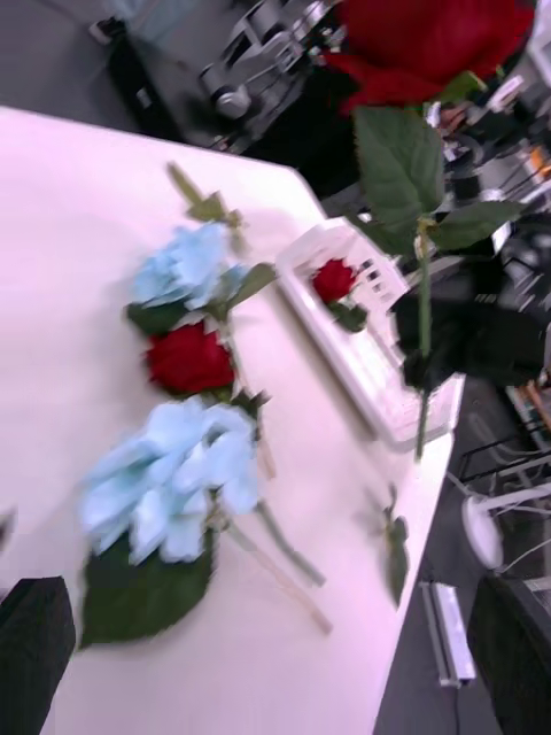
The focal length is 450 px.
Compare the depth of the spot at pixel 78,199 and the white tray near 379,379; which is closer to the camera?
The spot at pixel 78,199 sits closer.
